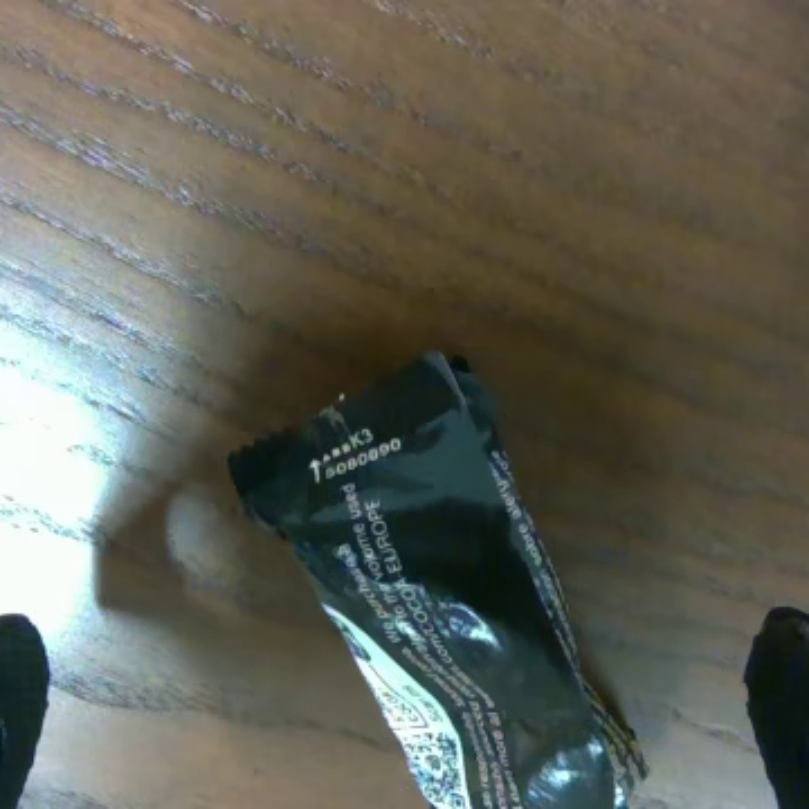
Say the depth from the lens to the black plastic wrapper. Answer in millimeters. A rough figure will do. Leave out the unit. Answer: 87
